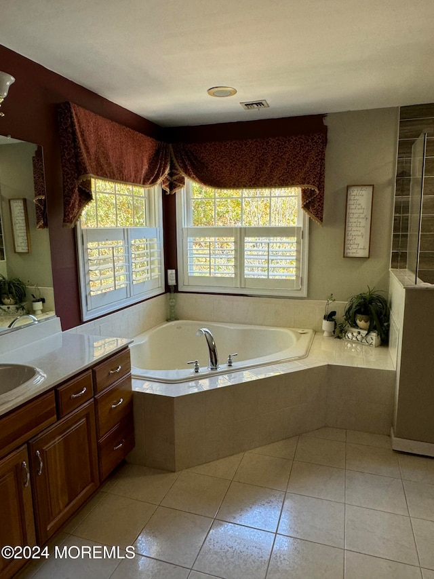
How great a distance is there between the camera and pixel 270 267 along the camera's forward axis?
3668mm

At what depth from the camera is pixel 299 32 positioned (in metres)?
1.87

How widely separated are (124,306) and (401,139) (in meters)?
2.61

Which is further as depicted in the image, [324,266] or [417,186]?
[324,266]

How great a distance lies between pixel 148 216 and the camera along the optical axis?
11.9ft

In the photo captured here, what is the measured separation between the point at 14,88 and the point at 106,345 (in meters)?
1.48

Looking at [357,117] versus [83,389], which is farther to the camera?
[357,117]

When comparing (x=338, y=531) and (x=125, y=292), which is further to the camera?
(x=125, y=292)

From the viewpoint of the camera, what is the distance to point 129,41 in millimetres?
1938

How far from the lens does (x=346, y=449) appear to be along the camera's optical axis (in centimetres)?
263

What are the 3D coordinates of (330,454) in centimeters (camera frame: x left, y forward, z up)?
(-74, 258, -108)

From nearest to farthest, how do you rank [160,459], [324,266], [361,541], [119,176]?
[361,541] < [160,459] < [119,176] < [324,266]

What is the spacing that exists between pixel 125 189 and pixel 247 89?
1232 millimetres

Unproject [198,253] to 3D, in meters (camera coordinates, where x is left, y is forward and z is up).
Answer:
(0.18, 3.88, 0.35)

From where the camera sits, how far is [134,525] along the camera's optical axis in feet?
6.48

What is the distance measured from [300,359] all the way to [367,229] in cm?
128

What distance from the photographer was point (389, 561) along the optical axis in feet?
5.78

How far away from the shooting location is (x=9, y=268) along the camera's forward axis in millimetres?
2146

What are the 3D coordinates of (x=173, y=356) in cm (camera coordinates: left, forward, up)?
(40, 370, -63)

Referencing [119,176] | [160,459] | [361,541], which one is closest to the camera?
[361,541]

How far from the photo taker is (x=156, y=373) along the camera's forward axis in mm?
2607

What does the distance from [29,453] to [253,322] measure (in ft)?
8.02

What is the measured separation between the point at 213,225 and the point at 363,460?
92.3 inches
